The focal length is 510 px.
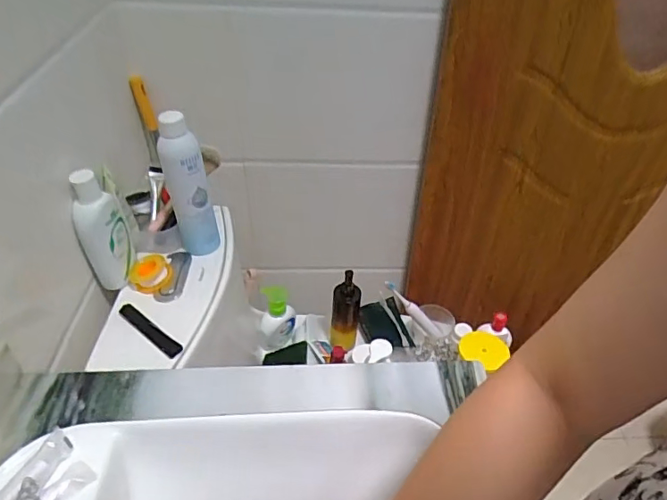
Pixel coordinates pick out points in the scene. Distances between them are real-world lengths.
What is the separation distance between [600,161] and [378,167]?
483 mm

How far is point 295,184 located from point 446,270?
0.435 m

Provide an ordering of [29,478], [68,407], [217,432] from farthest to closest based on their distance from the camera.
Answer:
[68,407] > [217,432] > [29,478]

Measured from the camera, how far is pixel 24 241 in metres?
0.740

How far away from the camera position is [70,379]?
1.929ft

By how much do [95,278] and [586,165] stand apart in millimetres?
985

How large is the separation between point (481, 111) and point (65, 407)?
83.7cm

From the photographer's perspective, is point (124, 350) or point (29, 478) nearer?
point (29, 478)

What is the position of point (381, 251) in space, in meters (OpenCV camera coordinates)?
(0.125, 0.004, 1.312)

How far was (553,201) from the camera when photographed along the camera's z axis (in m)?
1.144

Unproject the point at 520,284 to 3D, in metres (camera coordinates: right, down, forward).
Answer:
(0.490, 0.090, 1.322)

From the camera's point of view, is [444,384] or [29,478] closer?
[29,478]

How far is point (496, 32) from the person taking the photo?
87.6 centimetres

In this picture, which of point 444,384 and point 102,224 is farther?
point 102,224

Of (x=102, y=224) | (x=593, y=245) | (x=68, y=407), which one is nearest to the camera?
(x=68, y=407)

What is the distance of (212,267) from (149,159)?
11.59 inches

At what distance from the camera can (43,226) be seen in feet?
2.476

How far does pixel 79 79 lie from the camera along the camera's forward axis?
31.92 inches

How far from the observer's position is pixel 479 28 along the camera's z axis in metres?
0.843

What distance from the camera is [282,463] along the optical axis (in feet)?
1.493

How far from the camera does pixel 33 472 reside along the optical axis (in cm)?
40.7

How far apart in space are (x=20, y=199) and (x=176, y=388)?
362 mm

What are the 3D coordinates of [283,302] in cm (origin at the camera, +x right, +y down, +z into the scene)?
(-10.3, 10.9, 108.0)
